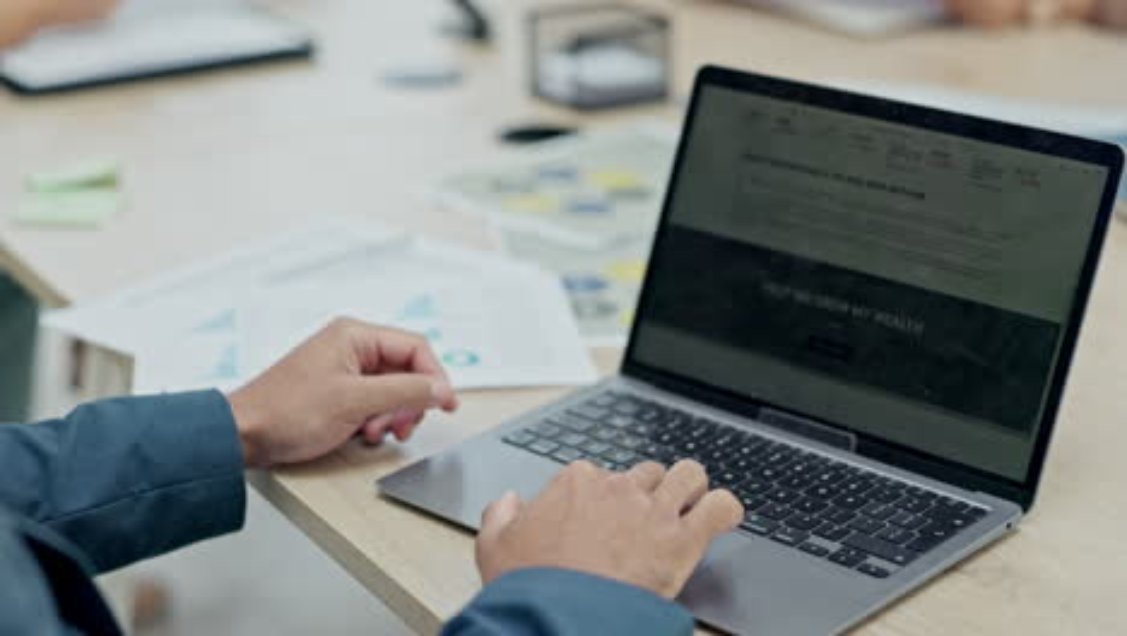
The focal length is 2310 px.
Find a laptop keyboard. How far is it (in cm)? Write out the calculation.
Location: (764, 483)
Edge pixels: (509, 434), (952, 536)
Size in the image = sqrt((952 - 509)^2 + (536 - 434)^2) = 455 px
Actual size ≈ 24.8 cm
Depth = focal length * actual size / size in the image = 2310 * 24.8 / 455 = 125.9 cm
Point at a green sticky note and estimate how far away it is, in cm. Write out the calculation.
Location: (71, 208)
Edge pixels: (15, 215), (121, 203)
Size in the image = sqrt((121 - 15)^2 + (215 - 203)^2) = 107 px
Actual size ≈ 8.0 cm
Depth = focal length * actual size / size in the image = 2310 * 8.0 / 107 = 172.7 cm
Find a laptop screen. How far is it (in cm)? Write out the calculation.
Location: (868, 273)
Edge pixels: (665, 225), (1065, 321)
Size in the image = sqrt((1065 - 665)^2 + (321 - 225)^2) = 411 px
Actual size ≈ 23.4 cm
Depth = focal length * actual size / size in the image = 2310 * 23.4 / 411 = 131.5 cm
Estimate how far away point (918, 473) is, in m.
1.278
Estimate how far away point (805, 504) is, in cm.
124.2
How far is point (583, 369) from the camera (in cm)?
142.6
